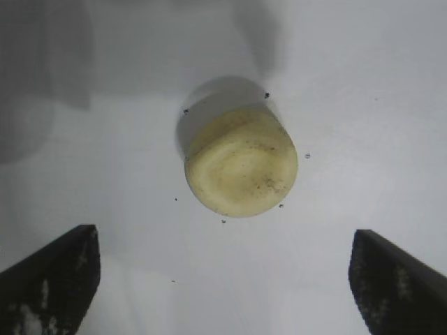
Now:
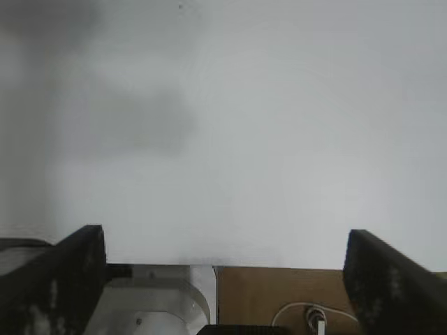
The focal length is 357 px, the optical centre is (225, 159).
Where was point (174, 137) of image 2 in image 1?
out of view
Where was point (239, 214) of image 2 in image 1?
out of view
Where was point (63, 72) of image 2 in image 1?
hidden
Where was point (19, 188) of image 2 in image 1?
out of view
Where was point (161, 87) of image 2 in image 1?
[180, 320]
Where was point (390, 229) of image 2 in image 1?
out of view
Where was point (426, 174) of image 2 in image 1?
out of view
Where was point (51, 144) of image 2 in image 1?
out of view
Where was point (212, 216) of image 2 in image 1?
out of view
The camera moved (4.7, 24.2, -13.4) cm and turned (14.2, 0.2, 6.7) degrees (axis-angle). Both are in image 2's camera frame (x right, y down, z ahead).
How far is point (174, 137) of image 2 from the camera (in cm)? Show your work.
Same point in image 1: out of view, so can't triangulate
Depth ≈ 34.8 cm
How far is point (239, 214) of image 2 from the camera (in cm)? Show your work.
Same point in image 1: out of view, so can't triangulate
Depth ≈ 34.7 cm
